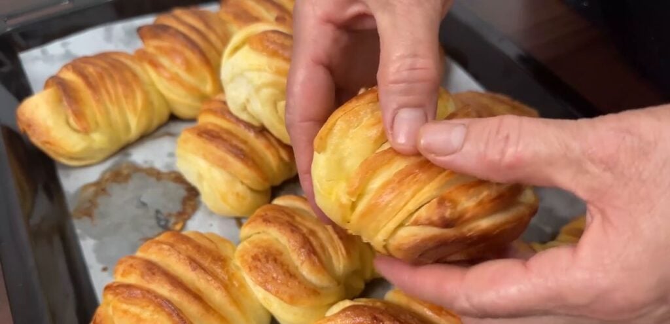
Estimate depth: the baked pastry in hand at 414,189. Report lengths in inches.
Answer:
Estimated at 15.4 inches.
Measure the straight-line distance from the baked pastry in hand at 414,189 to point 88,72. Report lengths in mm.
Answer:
269 millimeters
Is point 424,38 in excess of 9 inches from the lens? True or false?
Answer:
True
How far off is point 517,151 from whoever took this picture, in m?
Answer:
0.357 meters from the camera.
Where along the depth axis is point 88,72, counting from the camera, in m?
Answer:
The camera is 0.585 meters from point 88,72.
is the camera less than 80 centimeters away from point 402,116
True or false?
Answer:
True
